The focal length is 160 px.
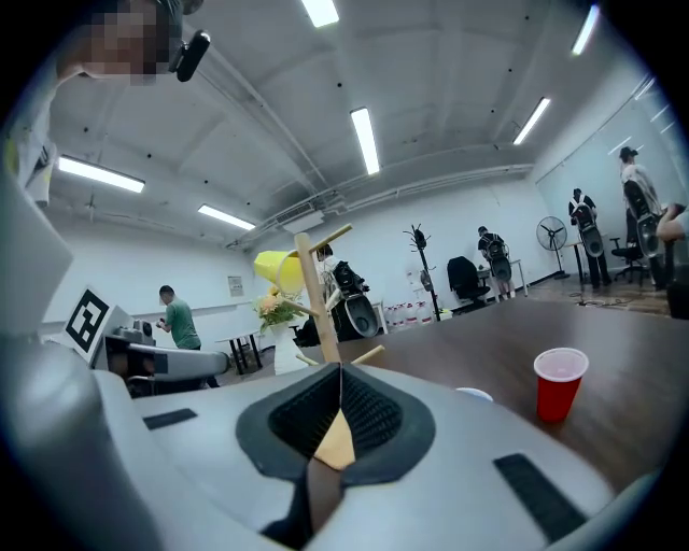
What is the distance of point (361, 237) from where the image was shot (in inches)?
139.93

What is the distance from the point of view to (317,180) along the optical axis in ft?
9.966

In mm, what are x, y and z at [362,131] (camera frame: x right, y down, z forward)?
(210, -1780, 1504)

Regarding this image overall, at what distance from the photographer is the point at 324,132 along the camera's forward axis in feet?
6.763

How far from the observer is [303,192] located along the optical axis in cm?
320.8

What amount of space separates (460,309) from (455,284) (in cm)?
52.5

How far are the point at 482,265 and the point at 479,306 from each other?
0.864m

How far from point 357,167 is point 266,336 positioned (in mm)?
4841

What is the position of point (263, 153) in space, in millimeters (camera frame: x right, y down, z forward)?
(-1269, -2025, 1990)

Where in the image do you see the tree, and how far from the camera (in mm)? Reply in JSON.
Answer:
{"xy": [319, 301], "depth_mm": 228}

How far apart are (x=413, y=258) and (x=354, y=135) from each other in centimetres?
259.5

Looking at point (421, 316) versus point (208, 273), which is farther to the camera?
point (208, 273)

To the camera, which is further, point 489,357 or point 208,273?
point 208,273

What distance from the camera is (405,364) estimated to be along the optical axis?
409mm

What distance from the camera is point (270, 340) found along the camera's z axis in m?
4.186

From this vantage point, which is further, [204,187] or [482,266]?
[482,266]

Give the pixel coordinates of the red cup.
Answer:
(559,380)

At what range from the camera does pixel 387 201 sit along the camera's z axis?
3399 millimetres

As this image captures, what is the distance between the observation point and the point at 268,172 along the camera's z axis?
2.402m
